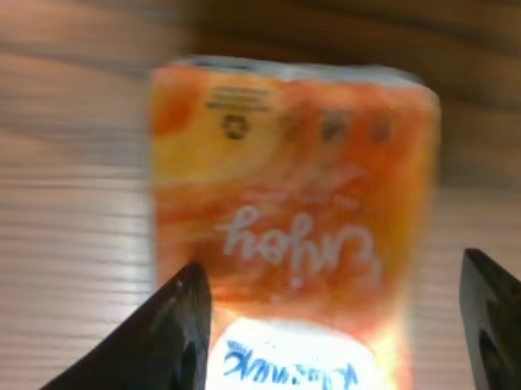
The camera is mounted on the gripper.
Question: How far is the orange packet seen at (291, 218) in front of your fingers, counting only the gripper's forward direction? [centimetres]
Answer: 0.8 cm

